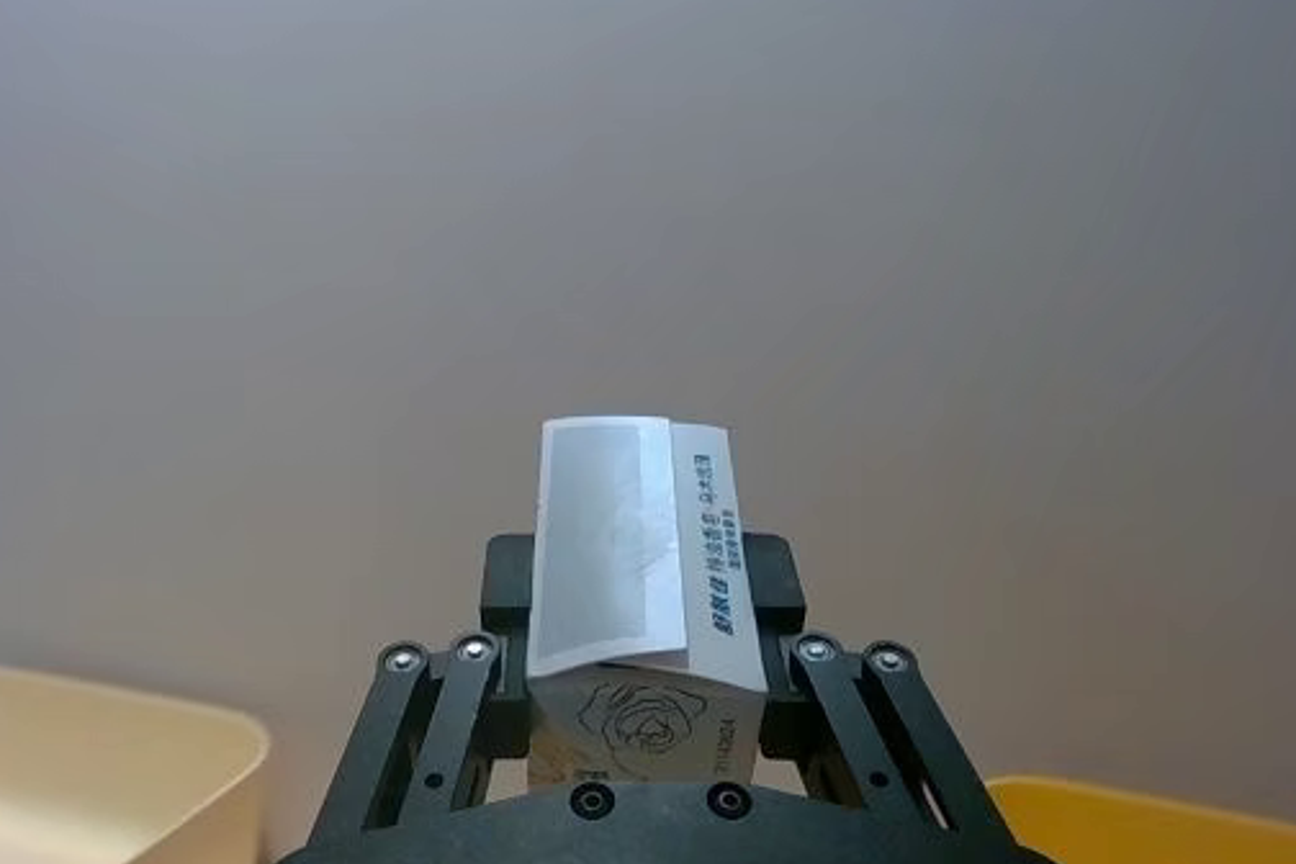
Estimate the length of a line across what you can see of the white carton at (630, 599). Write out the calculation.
Real span ≈ 3.3 cm
Endpoints: (534, 602), (750, 596)
Span in pixels = sqrt((750 - 534)^2 + (602 - 596)^2) = 216 px
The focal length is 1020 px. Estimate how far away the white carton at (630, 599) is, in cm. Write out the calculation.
Distance = focal length * real span / span in pixels = 1020 * 3.3 / 216 = 15.6 cm
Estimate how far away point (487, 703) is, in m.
0.15
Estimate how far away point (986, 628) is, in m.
0.40
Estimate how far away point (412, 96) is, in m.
0.46
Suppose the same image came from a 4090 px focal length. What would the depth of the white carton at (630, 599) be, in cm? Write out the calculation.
Distance = focal length * real span / span in pixels = 4090 * 3.3 / 216 = 62.5 cm
